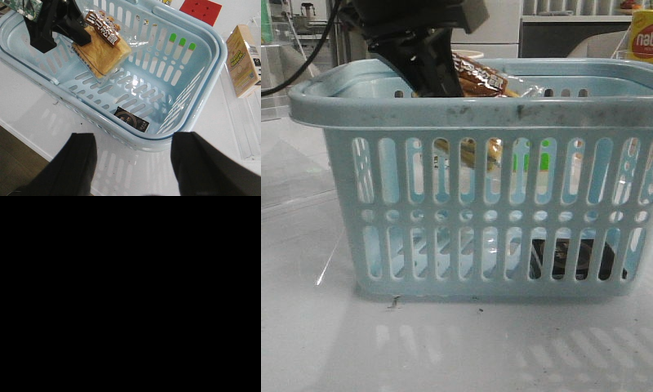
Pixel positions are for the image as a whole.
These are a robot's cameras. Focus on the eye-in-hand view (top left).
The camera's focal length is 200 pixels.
Would you say the point at (197, 185) or the dark tissue at (131, 119) is farther from the camera?
Options: the dark tissue at (131, 119) | the point at (197, 185)

the dark tissue at (131, 119)

Who's farther from the camera here, the point at (186, 34) or the point at (146, 158)?
Options: the point at (146, 158) | the point at (186, 34)

the point at (146, 158)

Camera-to-point at (134, 172) range?
Options: 719 mm | 392 mm

392 mm

